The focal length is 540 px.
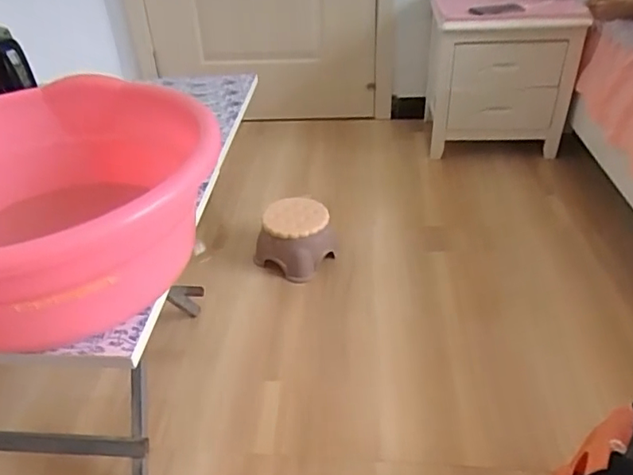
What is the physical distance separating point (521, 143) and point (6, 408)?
6.301 ft

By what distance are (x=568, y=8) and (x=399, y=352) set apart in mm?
1191

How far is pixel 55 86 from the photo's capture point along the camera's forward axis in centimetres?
72.8

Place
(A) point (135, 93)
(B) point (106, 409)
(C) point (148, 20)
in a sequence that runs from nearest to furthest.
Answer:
(A) point (135, 93) → (B) point (106, 409) → (C) point (148, 20)

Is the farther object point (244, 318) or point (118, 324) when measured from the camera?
point (244, 318)

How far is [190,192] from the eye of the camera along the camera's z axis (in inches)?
20.17

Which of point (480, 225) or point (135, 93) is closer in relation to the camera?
point (135, 93)

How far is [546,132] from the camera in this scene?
1.936m

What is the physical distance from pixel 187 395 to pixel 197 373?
0.068 meters

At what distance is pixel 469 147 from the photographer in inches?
77.20

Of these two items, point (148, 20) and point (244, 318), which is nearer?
point (244, 318)

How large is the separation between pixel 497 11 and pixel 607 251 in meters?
0.793

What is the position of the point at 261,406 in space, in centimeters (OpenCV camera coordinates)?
(-15.9, 48.1, 153.8)

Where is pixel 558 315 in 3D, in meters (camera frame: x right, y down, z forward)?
(0.691, 0.223, 1.581)

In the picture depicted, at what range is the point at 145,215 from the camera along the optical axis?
18.14 inches

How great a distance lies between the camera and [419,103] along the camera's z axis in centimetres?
216.9

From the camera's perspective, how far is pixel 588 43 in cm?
170.3

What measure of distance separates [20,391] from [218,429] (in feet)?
2.086

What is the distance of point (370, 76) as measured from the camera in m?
2.136

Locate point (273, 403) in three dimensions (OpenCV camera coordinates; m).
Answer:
(-0.123, 0.477, 1.547)

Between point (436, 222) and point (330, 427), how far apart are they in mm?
704

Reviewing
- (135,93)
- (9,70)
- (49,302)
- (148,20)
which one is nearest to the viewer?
(49,302)

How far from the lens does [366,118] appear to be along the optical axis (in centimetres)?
231.0
